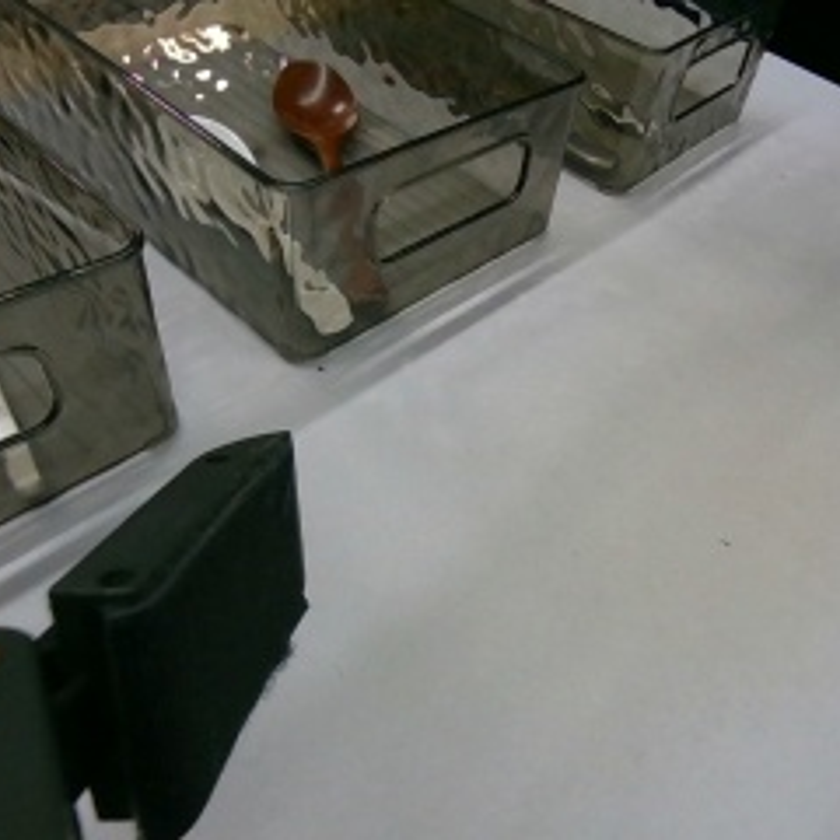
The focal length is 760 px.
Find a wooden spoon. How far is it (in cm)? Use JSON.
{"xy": [316, 110], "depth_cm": 36.3}
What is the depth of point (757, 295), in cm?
36.0
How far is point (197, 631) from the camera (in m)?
0.072
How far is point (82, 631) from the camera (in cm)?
6.4
